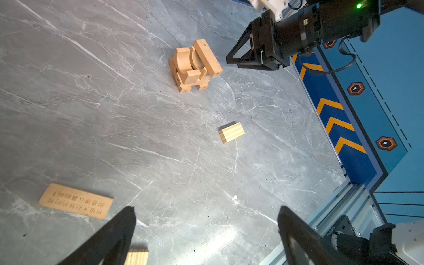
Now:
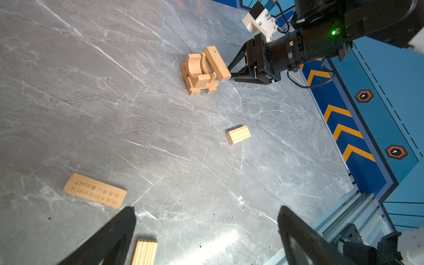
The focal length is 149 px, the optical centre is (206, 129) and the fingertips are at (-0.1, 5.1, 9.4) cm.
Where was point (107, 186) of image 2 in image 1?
[90, 196]
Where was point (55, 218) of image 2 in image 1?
[31, 234]
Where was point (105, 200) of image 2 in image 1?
[88, 211]
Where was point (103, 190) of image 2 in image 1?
[86, 200]
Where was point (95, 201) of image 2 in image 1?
[77, 212]
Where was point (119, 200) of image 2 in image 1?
[104, 209]
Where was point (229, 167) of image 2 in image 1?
[223, 167]
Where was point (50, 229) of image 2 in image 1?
[26, 247]
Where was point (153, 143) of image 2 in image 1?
[141, 145]
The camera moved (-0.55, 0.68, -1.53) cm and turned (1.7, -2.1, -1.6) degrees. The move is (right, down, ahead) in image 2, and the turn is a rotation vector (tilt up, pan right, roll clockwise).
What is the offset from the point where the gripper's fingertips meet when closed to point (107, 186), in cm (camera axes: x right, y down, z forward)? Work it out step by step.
In image 1: (90, 196)
Lens distortion: small
With the camera's turn undone = (90, 196) rotated by (-1.7, 2.1, 1.6) degrees = (95, 196)
Disparity in x = 95 − 107 = -12 px
Pixels from centre = 95 − 206 = -111 px
Depth = (focal length × move right − pixels from centre × move ahead) ÷ disparity = (149 × (-0.55) − (-111) × (-1.53)) ÷ (-12) = (-81.95 − 169.83) ÷ (-12) = -251.78 ÷ (-12) = 21.0 cm
Right of the camera ≈ -14.0 cm
Down from the camera ≈ 7.6 cm
From the fingertips = (right, down, depth) − fingertips = (-14.0, 7.6, 21.0) − (-0.1, 5.1, 9.4) = (-13.9, 2.5, 11.6) cm
Would the fingertips close on that exact spot? no
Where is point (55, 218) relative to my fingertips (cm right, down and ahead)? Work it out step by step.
In image 1: (31, 234)
Lens distortion: small
With the camera's turn undone = (31, 234) rotated by (-1.7, 2.1, 1.6) degrees = (37, 231)
Disparity in x = 37 − 55 = -18 px
Pixels from centre = 37 − 206 = -169 px
Depth = (focal length × move right − pixels from centre × move ahead) ÷ disparity = (149 × (-0.55) − (-169) × (-1.53)) ÷ (-18) = (-81.95 − 258.57) ÷ (-18) = -340.52 ÷ (-18) = 18.9 cm
Right of the camera ≈ -19.3 cm
Down from the camera ≈ 10.6 cm
From the fingertips = (right, down, depth) − fingertips = (-19.3, 10.6, 18.9) − (-0.1, 5.1, 9.4) = (-19.2, 5.5, 9.5) cm
Would the fingertips close on that exact spot? no
